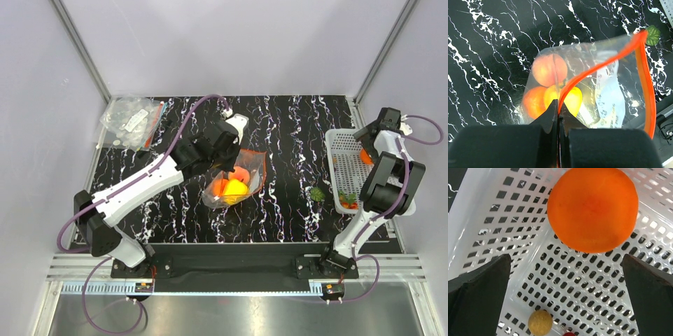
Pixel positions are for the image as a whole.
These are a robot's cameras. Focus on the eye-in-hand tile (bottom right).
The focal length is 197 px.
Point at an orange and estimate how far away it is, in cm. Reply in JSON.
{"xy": [592, 207], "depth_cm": 14.5}
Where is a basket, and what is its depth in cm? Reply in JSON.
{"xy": [506, 172], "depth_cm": 12.0}
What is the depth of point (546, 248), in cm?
22.2
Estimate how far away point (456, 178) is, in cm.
22.9
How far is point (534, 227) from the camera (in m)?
0.199
